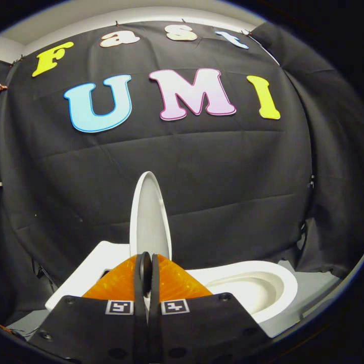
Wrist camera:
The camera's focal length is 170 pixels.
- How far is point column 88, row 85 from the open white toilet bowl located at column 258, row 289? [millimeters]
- 1198 mm
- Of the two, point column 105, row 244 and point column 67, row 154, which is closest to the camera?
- point column 105, row 244
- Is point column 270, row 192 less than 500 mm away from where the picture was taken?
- no
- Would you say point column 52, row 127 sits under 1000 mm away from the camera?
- yes
